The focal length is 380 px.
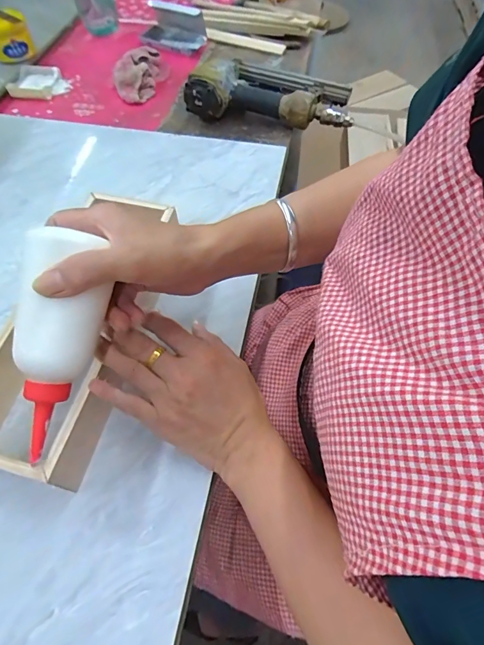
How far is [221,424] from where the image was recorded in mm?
312

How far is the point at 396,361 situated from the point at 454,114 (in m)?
0.110

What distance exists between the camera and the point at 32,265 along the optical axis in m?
0.245

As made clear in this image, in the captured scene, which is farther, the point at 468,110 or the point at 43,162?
the point at 43,162

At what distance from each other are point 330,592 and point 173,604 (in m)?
0.124

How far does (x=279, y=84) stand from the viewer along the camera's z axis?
23.91 inches

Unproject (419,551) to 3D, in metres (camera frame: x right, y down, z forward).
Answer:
(0.063, 0.080, 0.142)

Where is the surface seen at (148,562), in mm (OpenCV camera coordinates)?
(-71, 181, 305)

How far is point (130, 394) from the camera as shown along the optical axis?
310 millimetres

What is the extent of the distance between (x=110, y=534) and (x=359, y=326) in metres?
0.257

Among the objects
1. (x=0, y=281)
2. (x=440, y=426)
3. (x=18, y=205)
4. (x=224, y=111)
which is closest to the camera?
(x=440, y=426)

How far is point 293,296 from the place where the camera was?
1.639ft

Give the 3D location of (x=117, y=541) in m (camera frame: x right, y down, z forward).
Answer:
(-0.097, 0.169, 0.312)

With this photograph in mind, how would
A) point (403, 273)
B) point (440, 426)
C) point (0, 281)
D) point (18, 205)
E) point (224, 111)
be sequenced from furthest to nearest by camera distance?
1. point (224, 111)
2. point (18, 205)
3. point (0, 281)
4. point (403, 273)
5. point (440, 426)

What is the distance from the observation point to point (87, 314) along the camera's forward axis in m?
0.261

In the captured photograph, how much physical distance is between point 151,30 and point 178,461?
2.767 feet

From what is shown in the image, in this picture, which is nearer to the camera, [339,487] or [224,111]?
[339,487]

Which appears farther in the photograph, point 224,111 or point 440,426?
point 224,111

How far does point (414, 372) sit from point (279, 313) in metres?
0.334

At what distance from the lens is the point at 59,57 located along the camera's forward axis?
0.705 m

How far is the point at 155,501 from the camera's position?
0.323m

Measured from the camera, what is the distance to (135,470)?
33.4cm

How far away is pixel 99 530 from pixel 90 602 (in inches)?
1.76
